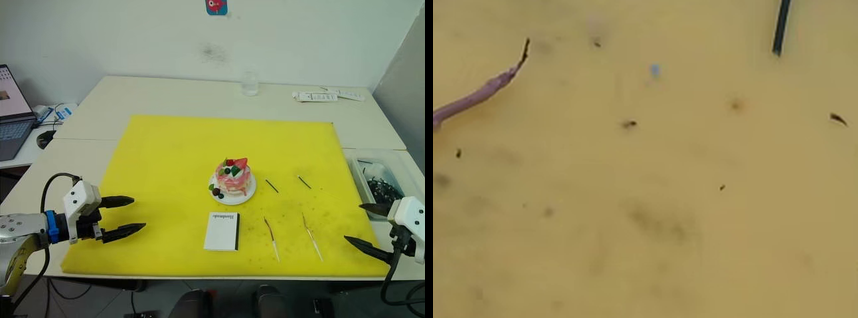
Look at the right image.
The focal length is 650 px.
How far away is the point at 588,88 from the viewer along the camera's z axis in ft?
0.632

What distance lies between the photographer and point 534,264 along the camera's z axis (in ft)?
0.531

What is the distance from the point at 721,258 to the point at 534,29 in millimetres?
89

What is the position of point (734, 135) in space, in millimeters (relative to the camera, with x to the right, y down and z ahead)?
(26, -7, 197)

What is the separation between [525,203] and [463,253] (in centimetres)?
2.1

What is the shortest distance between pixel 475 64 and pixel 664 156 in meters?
0.061

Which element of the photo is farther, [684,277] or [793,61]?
[793,61]

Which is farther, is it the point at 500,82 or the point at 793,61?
the point at 793,61

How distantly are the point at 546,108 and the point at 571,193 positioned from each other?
27mm

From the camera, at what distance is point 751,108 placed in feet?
0.669

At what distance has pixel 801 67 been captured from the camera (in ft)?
0.713

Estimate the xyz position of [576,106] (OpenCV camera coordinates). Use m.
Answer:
(-0.020, -0.015, 0.188)

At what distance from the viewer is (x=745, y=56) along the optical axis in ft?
0.701

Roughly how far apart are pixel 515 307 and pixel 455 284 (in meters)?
0.016

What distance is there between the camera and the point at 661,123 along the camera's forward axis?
193 millimetres

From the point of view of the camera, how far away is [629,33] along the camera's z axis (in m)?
0.207

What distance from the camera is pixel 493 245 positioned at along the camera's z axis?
0.162 meters

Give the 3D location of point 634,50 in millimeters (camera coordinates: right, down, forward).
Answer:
(-4, -33, 204)

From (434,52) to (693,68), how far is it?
7.8 centimetres

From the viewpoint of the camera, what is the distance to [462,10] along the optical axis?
196 millimetres
